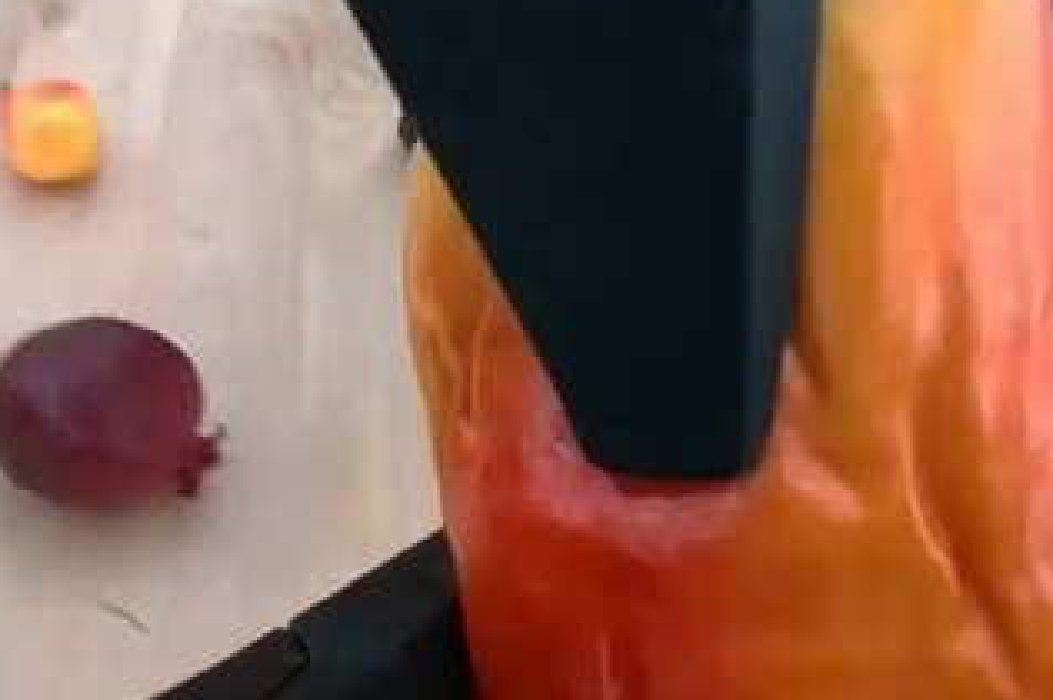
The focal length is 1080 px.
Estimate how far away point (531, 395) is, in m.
0.08
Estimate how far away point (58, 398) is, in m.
0.25
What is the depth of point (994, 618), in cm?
7.3
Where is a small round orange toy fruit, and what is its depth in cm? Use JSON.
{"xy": [51, 111], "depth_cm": 32.1}
